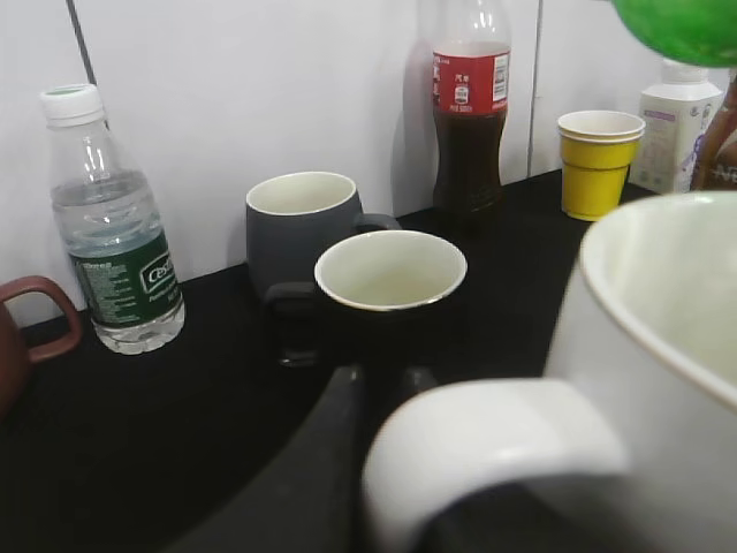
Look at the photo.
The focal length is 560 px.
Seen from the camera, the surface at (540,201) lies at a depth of 21.7 inches.
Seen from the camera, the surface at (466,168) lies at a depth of 18.5 inches.
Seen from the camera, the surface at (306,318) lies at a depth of 12.6 inches.
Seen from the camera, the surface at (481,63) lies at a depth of 17.2 inches.
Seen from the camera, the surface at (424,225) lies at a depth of 20.5 inches.
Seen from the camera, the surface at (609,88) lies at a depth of 24.3 inches.
